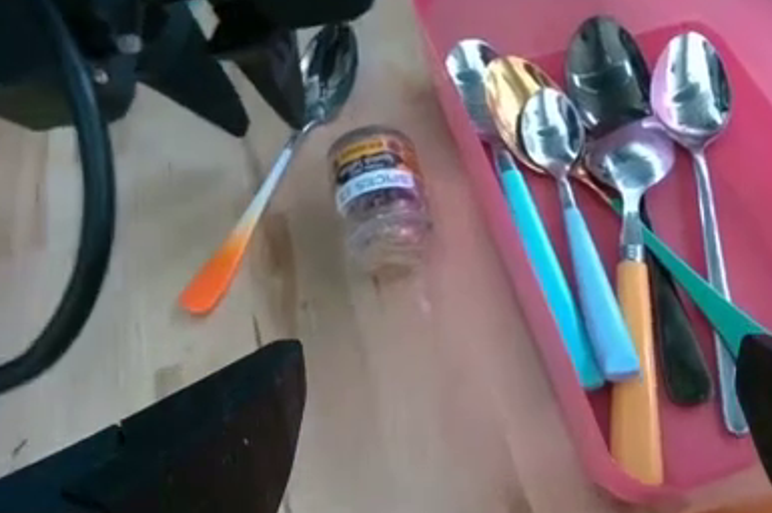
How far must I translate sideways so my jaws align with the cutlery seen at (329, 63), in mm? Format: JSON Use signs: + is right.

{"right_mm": -87}

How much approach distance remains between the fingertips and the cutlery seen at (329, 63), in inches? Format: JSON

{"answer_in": 10.1}

